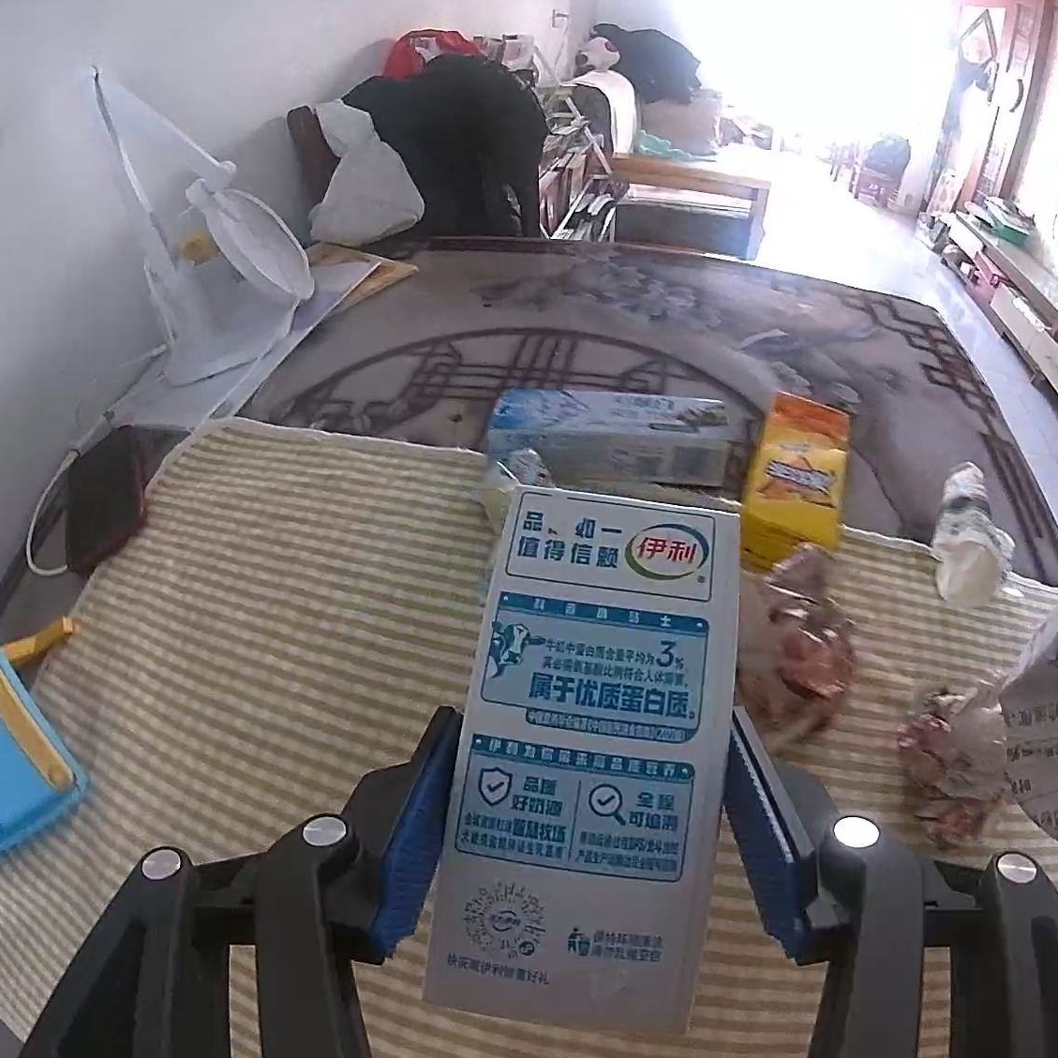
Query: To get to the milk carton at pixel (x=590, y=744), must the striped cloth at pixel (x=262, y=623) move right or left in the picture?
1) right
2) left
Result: 1
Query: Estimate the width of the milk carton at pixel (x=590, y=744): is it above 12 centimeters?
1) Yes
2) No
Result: 2
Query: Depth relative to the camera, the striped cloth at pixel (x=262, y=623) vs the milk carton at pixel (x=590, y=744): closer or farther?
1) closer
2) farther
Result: 2
